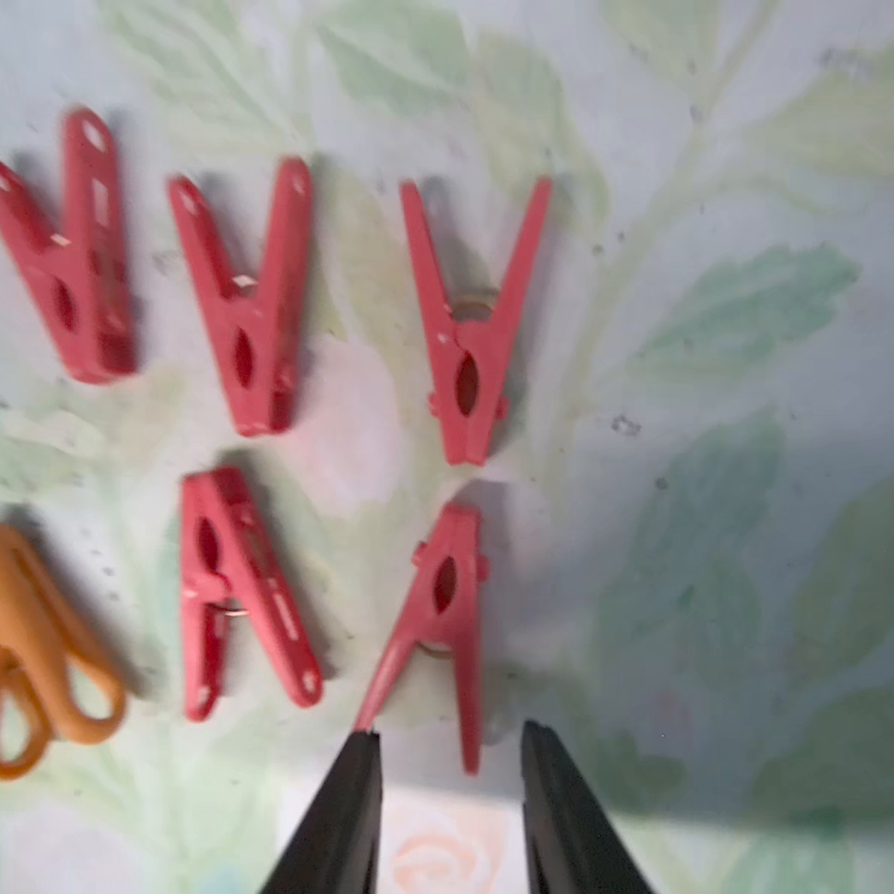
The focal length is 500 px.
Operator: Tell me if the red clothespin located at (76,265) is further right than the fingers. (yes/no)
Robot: No.
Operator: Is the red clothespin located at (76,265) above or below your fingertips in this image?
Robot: The red clothespin located at (76,265) appears above the fingertips in the image.
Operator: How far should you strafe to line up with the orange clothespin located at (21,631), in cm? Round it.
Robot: Lining my fingers up with the orange clothespin located at (21,631) takes a sideways move of 10 cm left.
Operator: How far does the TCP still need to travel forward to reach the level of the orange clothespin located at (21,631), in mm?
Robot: The approach-axis offset between the TCP and the orange clothespin located at (21,631) is 27 mm.
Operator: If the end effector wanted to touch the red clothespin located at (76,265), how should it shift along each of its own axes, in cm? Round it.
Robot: In the end effector's own frame, reaching the red clothespin located at (76,265) takes a move of 8 cm left, 7 cm up and 6 cm forward.
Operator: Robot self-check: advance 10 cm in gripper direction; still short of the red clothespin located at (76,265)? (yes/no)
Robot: No.
